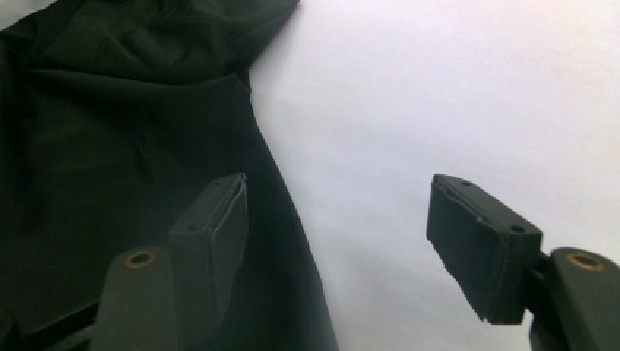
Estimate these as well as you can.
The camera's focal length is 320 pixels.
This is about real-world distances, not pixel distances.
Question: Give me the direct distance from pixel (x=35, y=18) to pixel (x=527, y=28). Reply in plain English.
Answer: The distance from pixel (x=35, y=18) to pixel (x=527, y=28) is 38.9 centimeters.

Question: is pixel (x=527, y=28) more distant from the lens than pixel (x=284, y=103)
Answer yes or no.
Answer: yes

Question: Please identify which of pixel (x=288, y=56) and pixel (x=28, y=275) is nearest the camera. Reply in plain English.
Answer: Between pixel (x=288, y=56) and pixel (x=28, y=275), the one more in the foreground is pixel (x=28, y=275).

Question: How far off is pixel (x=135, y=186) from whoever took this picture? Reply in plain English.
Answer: Relative to the camera, pixel (x=135, y=186) sits at a depth of 18.9 centimeters.

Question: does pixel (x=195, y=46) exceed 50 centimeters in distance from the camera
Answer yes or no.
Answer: no

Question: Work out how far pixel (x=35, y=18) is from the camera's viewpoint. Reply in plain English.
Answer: Pixel (x=35, y=18) has a depth from the camera of 26.5 centimeters.

